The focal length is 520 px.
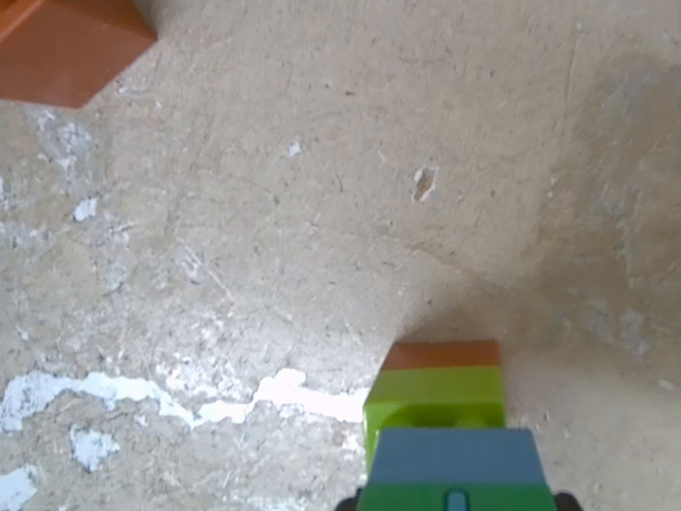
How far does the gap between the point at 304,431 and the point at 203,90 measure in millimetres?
97

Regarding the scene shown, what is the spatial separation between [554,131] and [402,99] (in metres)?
0.043

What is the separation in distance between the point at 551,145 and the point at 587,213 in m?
0.020

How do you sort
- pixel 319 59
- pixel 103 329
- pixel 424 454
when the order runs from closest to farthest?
pixel 424 454 < pixel 319 59 < pixel 103 329

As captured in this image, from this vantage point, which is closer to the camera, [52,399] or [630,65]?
[630,65]

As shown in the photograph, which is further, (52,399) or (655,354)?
(52,399)

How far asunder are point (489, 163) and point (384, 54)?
4.0 centimetres

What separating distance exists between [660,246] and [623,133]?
0.031 meters

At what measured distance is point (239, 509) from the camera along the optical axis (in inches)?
6.93

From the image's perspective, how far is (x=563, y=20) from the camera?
0.129 meters

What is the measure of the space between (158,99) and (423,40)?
3.04 inches

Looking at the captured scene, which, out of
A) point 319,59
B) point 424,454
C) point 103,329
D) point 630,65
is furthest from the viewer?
point 103,329

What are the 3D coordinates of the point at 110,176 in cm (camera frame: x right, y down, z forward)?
(-6.4, -2.2, 16.9)

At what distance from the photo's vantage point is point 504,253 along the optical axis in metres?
0.142

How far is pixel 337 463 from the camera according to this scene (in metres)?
0.165

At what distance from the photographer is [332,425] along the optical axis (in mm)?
164

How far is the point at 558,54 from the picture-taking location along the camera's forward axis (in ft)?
0.428

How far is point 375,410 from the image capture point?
120mm

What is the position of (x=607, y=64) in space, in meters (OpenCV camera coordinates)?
(0.072, -0.048, 0.127)

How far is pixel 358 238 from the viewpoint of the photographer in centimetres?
15.3

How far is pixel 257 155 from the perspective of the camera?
0.157 metres

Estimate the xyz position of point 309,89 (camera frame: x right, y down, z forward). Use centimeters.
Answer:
(-0.8, -4.4, 15.0)

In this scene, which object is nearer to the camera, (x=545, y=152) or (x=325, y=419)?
(x=545, y=152)
